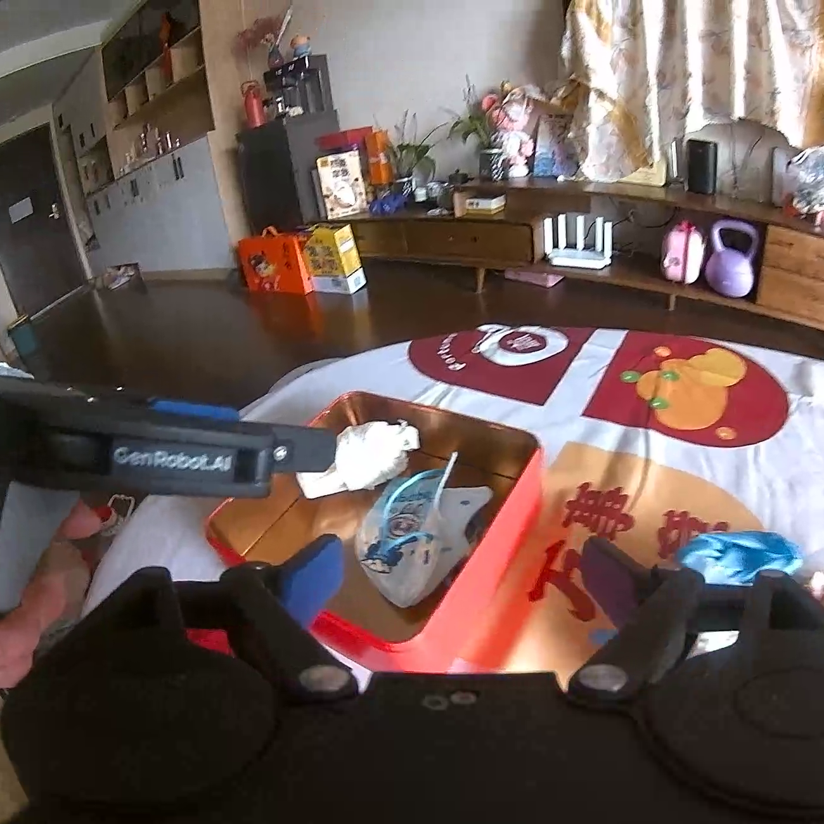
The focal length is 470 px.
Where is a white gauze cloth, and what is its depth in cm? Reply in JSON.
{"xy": [374, 454], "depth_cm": 36.4}
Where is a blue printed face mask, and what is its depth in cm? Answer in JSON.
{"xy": [412, 539], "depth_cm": 31.4}
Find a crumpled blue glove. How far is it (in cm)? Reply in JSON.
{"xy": [739, 555], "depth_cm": 23.8}
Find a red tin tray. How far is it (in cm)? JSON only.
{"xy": [508, 508], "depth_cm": 28.9}
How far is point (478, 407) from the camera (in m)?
0.480
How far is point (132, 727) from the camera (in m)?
0.038
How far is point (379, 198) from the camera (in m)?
2.101
